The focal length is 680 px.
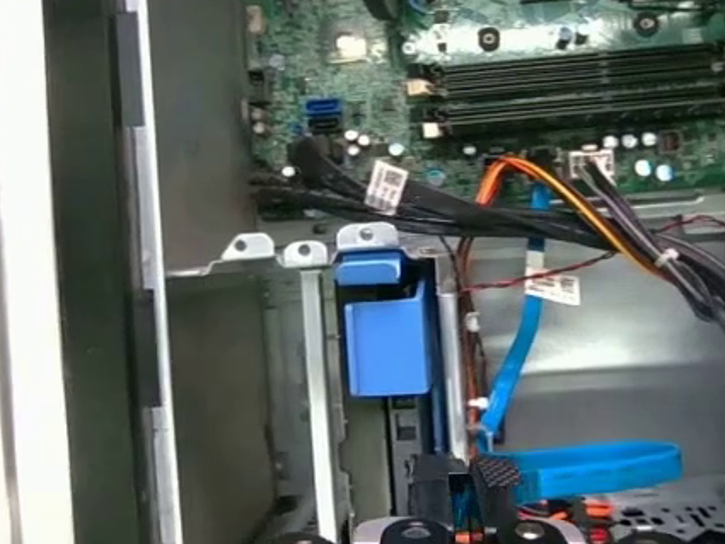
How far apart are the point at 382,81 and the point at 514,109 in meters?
0.066

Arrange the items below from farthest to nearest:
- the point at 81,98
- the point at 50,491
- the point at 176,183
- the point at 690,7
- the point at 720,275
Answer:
the point at 50,491 > the point at 690,7 > the point at 720,275 > the point at 176,183 > the point at 81,98

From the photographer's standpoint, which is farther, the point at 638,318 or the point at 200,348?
the point at 638,318

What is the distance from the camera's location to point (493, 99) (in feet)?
1.033

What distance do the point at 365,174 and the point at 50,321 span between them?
0.637 feet

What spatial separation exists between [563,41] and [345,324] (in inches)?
7.79

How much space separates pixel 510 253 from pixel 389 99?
0.097 meters

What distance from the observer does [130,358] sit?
0.186 metres

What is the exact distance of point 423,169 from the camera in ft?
1.062

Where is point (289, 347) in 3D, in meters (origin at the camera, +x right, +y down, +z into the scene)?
(-0.037, 0.038, 0.353)

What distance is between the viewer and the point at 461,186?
322 millimetres

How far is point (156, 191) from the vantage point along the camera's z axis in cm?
18.9

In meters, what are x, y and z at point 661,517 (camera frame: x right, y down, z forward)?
(0.137, 0.113, 0.307)

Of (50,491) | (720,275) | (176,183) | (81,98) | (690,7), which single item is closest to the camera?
(81,98)

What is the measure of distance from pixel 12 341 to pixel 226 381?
16.3 cm

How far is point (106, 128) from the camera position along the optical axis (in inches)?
7.21

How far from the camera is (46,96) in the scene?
18.5cm

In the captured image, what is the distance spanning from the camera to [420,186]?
258 millimetres

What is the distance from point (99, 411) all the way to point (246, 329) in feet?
0.467

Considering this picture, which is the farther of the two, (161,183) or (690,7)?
(690,7)

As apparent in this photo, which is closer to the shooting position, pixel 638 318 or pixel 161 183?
pixel 161 183

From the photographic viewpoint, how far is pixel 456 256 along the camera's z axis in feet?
0.889

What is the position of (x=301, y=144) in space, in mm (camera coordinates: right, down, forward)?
(-26, -55, 288)
